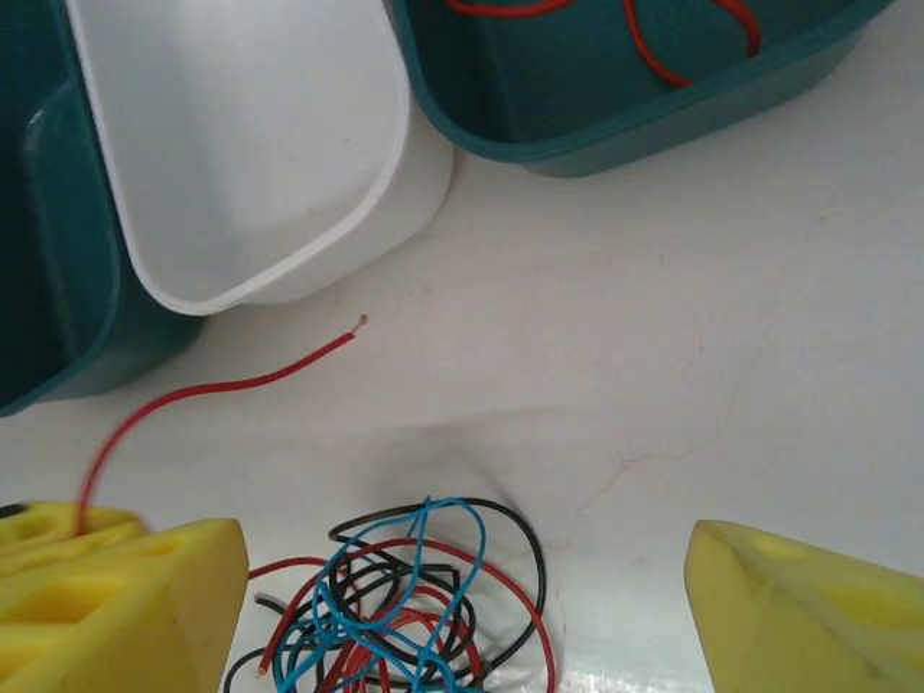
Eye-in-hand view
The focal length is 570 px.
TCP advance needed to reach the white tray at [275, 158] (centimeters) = 26
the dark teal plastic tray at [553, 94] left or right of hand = right
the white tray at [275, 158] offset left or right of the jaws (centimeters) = left: 11
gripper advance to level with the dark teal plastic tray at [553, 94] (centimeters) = 20
